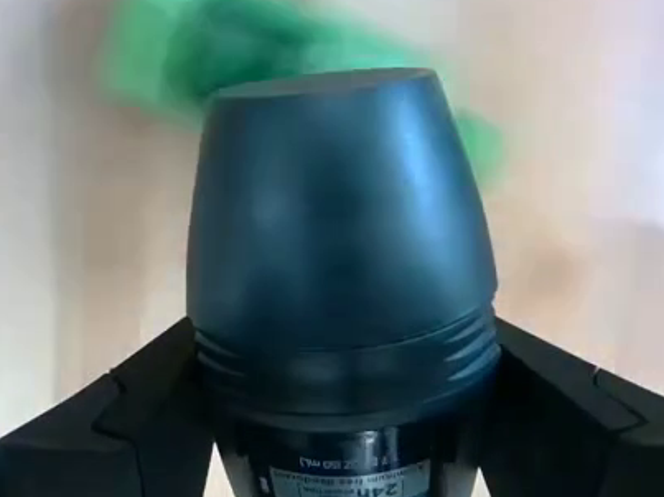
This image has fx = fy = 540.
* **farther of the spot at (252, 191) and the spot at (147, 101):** spot at (147, 101)
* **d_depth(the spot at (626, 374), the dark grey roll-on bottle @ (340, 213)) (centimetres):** 12
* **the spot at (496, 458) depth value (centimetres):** 9
